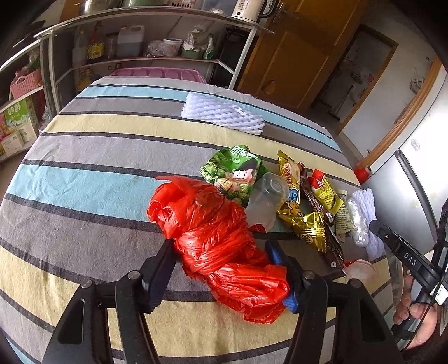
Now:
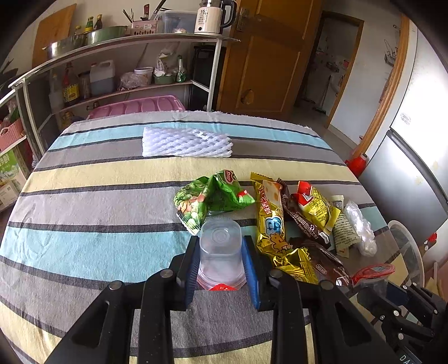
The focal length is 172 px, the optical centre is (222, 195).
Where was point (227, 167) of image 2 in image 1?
[256, 143]
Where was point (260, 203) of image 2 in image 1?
[284, 175]
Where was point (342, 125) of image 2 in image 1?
[353, 135]
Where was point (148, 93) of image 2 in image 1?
[172, 64]
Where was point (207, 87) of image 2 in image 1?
[232, 69]
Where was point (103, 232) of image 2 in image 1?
[140, 176]
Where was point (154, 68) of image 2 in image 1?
[183, 41]
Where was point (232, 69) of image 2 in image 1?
[260, 58]
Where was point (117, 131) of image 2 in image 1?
[154, 91]
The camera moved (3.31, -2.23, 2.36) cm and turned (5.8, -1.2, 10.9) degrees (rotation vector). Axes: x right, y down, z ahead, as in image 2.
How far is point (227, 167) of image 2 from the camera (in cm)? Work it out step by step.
Match in image 1: (256, 143)
Lens distortion: small
With the camera's turn undone = (256, 143) rotated by (-5.8, 1.2, -10.9) degrees = (250, 156)
Disparity in x = 250 - 227 = 23 px
Pixels from centre = 250 - 222 = 28 px
Depth = (focal length × move right - pixels from centre × move ahead) / disparity = (172 × 3.31 - 28 × 2.36) / 23 = (569.32 - 66.08) / 23 = 503.24 / 23 = 21.9 cm
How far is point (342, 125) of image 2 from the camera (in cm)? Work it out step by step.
Match in image 1: (353, 135)
Lens distortion: too large to triangulate
Depth by eye ≈ 184.5 cm
